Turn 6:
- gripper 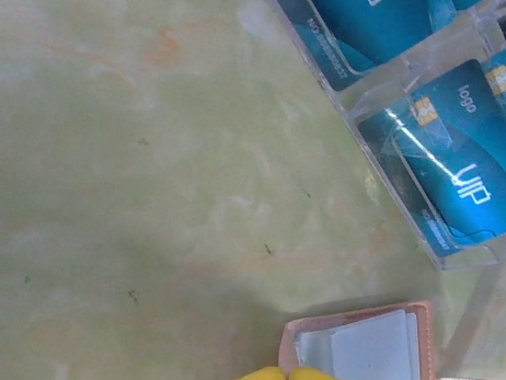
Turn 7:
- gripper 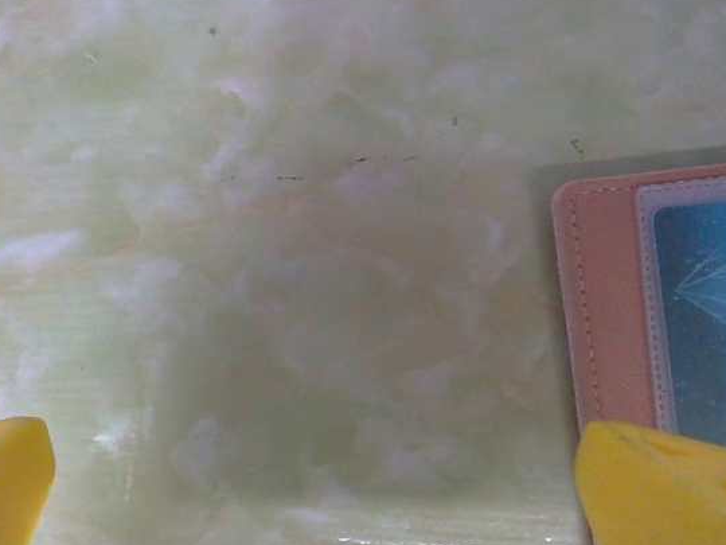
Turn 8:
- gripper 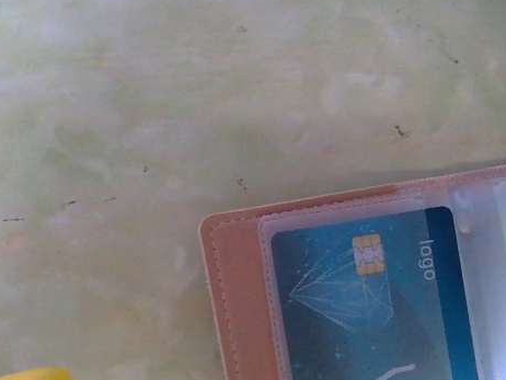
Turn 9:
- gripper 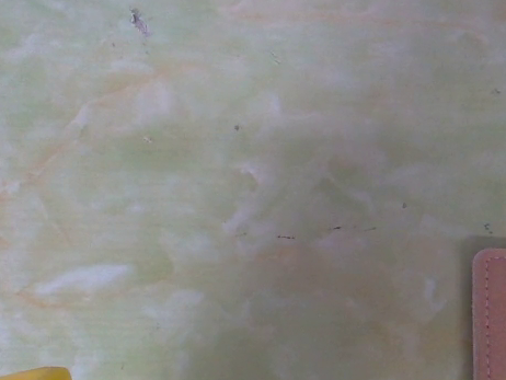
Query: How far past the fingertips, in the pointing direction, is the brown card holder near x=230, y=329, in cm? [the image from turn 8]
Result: 2.9 cm
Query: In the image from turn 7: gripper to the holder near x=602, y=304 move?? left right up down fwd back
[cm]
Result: right: 6.6 cm, up: 0.3 cm, forward: 3.1 cm
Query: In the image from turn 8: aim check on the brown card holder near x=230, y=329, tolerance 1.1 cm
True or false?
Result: false
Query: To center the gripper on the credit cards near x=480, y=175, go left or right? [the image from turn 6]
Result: right
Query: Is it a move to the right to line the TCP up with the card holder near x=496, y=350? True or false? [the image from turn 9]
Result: true
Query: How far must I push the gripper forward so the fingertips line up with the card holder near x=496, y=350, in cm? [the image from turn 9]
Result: 3.2 cm
